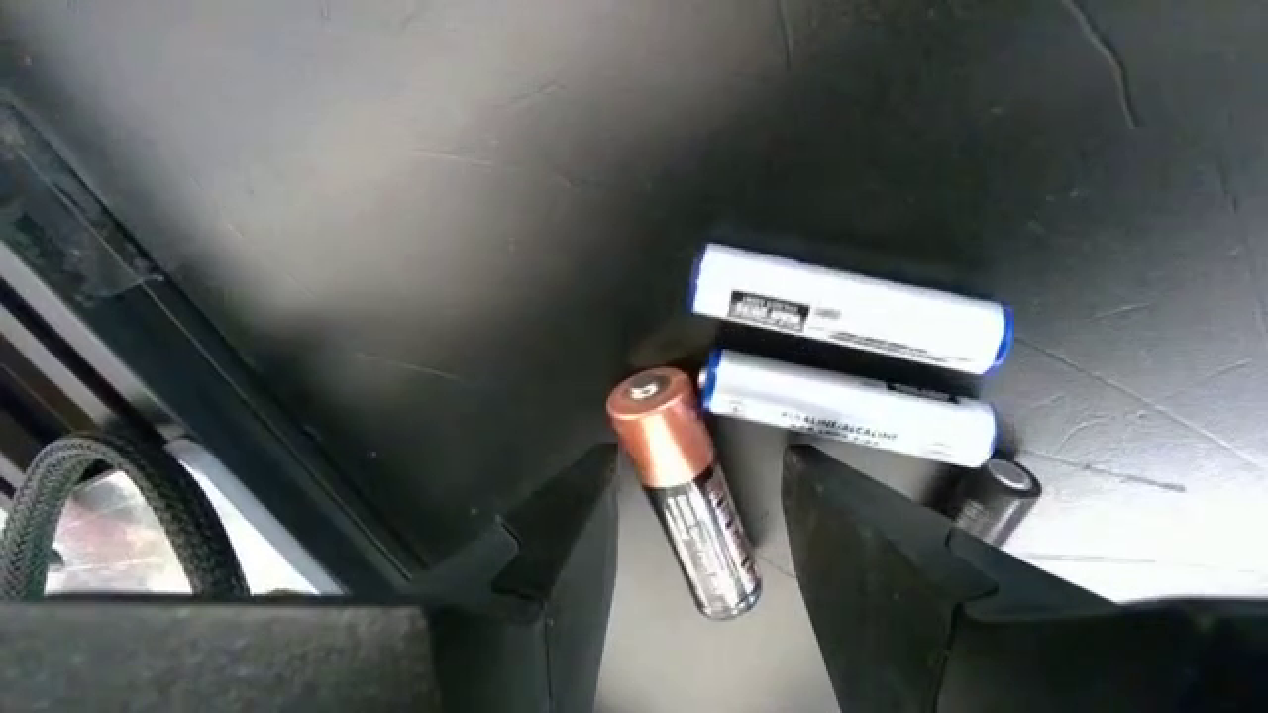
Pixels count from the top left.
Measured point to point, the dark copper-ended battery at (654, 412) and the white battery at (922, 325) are 4 cm apart.
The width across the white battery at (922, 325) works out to 1 cm.
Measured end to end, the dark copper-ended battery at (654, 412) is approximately 5 cm.
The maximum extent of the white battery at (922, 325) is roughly 5 cm.
